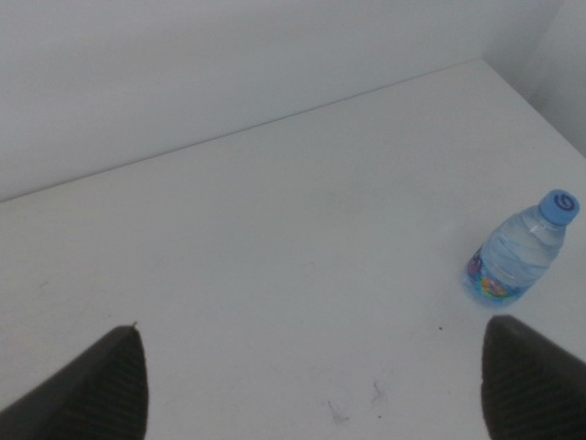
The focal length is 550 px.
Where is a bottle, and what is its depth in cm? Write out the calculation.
Location: (509, 263)
Edges: (502, 225), (546, 270)
Span in the image = √((546 - 502)² + (270 - 225)²) = 63 px
Real span ≈ 5.9 cm
Depth = focal length × real span / span in the image = 550 × 5.9 / 63 = 51.5 cm
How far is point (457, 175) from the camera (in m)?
0.733
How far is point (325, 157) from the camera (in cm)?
72.6
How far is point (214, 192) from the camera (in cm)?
67.3
